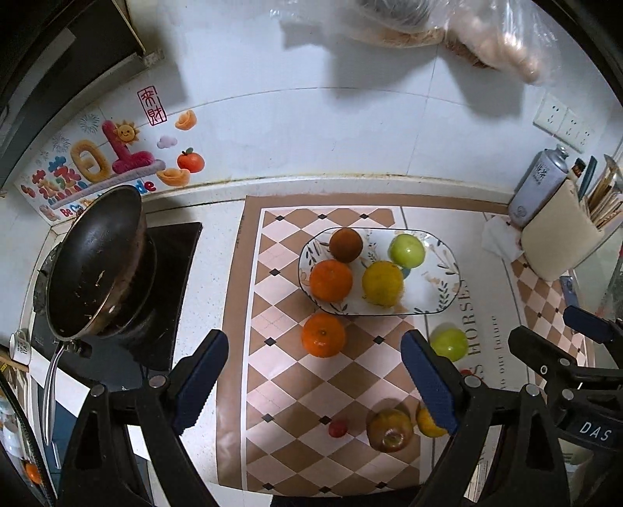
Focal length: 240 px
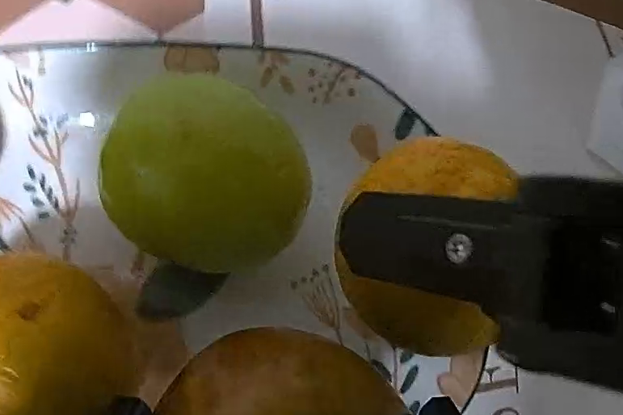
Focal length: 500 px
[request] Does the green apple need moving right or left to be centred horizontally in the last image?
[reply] Right
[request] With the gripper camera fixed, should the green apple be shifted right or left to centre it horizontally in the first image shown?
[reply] Left
